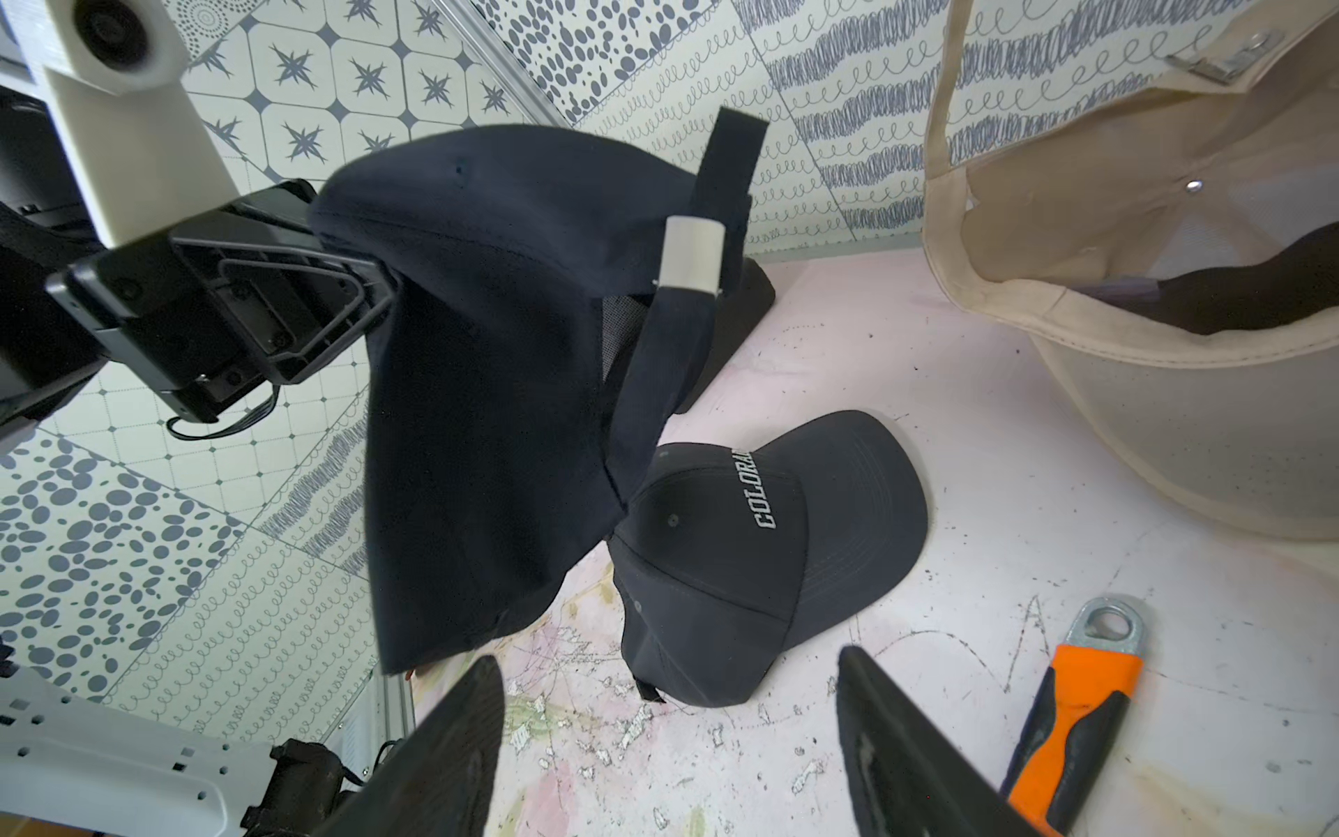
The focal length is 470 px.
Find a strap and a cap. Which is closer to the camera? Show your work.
Strap: pixel (722, 199), depth ~ 13.5 cm
Cap: pixel (760, 545), depth ~ 31.2 cm
Compare the depths: 13.5 < 31.2
Answer: strap
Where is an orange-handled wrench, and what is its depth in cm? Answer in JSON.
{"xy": [1095, 669], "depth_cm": 21.2}
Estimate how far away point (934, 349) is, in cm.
38.2
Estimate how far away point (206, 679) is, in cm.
62.8
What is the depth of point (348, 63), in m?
0.605
